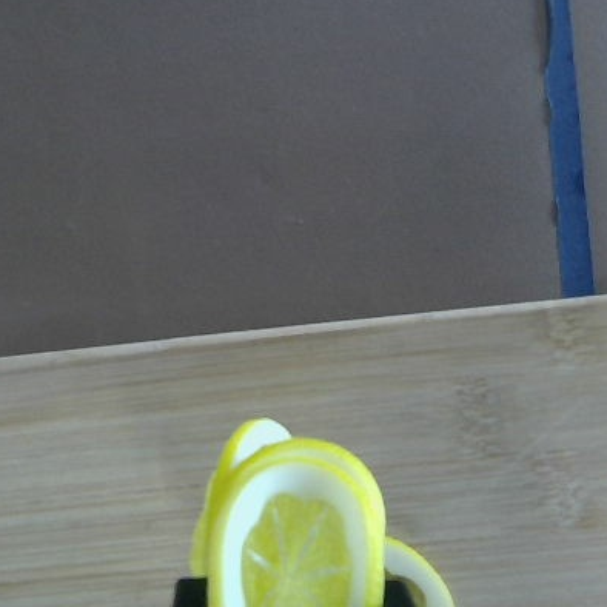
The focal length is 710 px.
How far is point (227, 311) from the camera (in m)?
0.23
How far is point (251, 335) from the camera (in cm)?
21.8
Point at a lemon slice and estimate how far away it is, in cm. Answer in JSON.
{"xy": [296, 536], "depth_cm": 13.8}
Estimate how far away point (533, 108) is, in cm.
23.5
